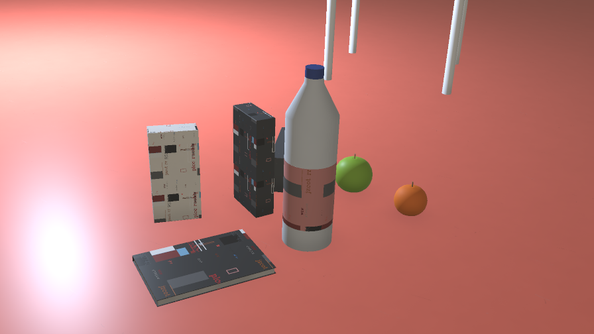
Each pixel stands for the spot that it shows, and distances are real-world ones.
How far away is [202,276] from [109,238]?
21.7 centimetres

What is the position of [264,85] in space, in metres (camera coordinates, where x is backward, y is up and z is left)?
(-1.900, 0.255, 0.100)

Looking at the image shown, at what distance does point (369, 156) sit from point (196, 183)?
18.76 inches

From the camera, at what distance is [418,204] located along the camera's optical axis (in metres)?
1.136

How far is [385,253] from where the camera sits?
1.046m

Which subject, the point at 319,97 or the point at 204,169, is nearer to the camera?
the point at 319,97

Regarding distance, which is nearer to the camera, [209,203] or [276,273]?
[276,273]

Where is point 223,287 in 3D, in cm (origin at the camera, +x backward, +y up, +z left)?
(-94.1, -18.5, 11.4)

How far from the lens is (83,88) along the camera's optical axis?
1.810m

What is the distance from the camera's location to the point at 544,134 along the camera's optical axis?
159.3 cm

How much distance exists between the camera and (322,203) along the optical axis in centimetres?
100.9

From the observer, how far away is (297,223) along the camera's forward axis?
1024 mm

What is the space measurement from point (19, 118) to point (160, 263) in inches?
32.19

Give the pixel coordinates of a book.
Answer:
(201,266)

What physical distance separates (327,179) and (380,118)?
699 millimetres

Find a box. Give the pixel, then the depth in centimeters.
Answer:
(254, 158), 109.7 centimeters

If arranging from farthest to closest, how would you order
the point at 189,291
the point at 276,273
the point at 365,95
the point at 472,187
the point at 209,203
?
the point at 365,95, the point at 472,187, the point at 209,203, the point at 276,273, the point at 189,291

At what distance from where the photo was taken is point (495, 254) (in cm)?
105.5

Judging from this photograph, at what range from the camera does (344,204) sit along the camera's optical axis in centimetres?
120.2

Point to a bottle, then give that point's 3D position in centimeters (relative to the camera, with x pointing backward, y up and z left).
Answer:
[309,165], at (-97.5, 0.3, -2.1)
